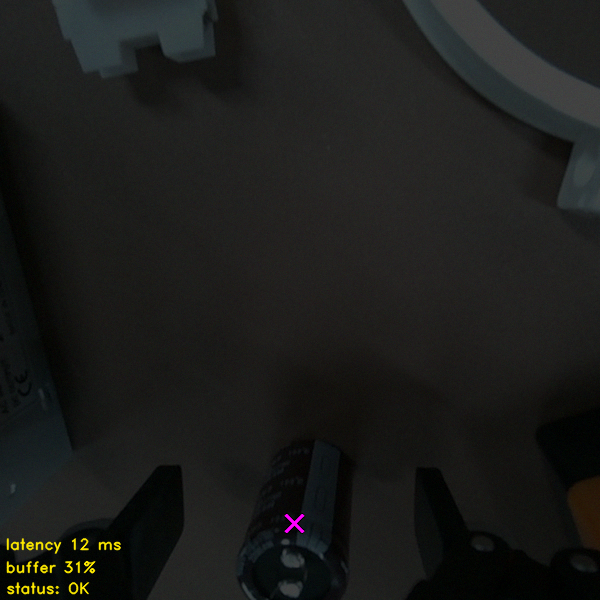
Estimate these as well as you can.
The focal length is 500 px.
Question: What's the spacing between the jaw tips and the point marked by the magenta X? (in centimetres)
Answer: Approximately 3.8 centimeters.

